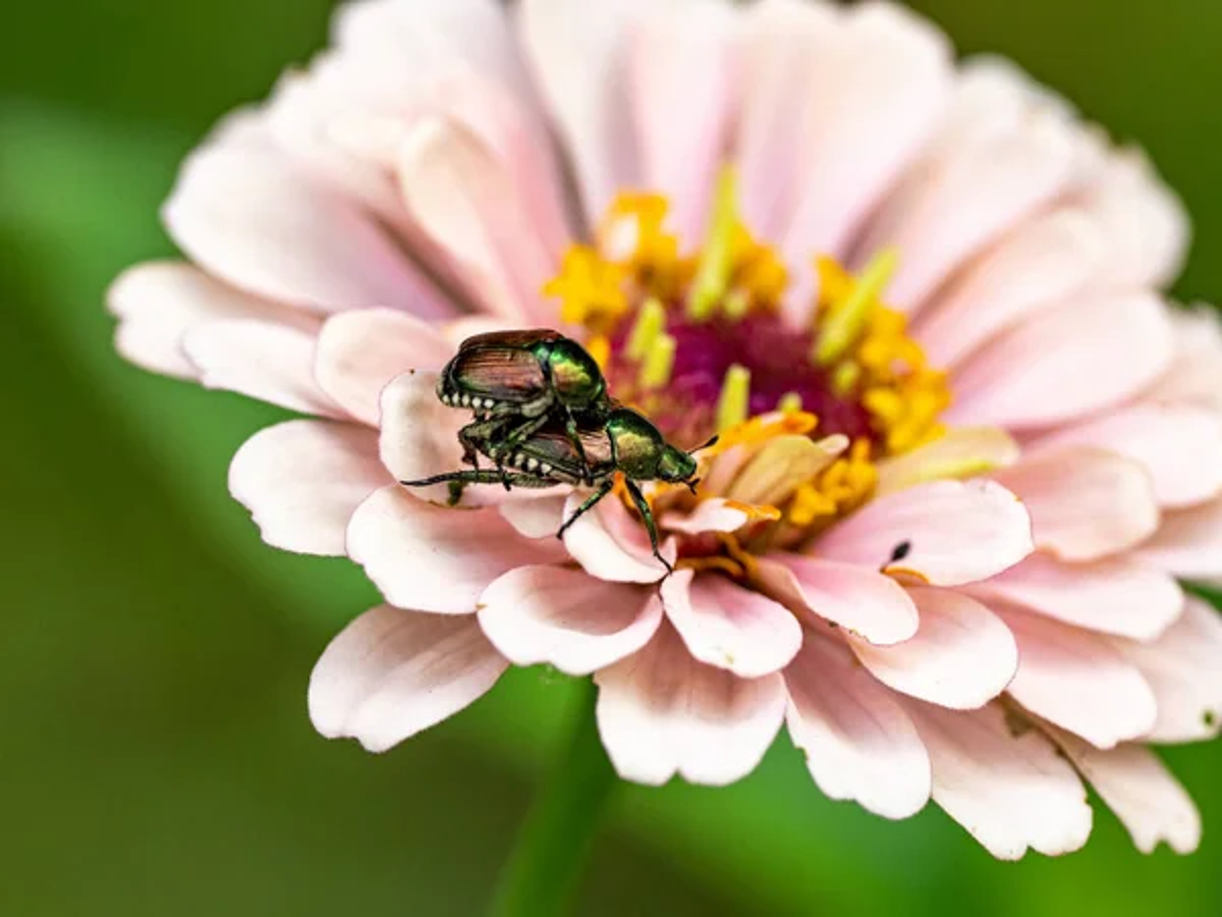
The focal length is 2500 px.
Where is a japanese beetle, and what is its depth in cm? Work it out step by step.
Location: (587, 465)
Opposite edges: (400, 481), (693, 465)
Size in the image = √((693 - 400)² + (481 - 465)²) = 293 px
Real size ≈ 1.3 cm
Depth = focal length × real size / size in the image = 2500 × 1.3 / 293 = 11.1 cm
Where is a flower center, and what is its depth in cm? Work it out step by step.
Location: (752, 347)
Opposite edges: (569, 253), (927, 441)
Size in the image = √((927 - 569)² + (441 - 253)²) = 404 px
Real size ≈ 2.2 cm
Depth = focal length × real size / size in the image = 2500 × 2.2 / 404 = 13.6 cm
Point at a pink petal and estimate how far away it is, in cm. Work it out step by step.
Location: (290, 237)
Opposite edges: (178, 184), (451, 310)
Size in the image = √((451 - 178)² + (310 - 184)²) = 301 px
Real size ≈ 1.5 cm
Depth = focal length × real size / size in the image = 2500 × 1.5 / 301 = 12.5 cm
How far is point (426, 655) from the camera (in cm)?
10.8
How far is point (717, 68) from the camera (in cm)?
14.1
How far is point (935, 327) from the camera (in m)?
0.139
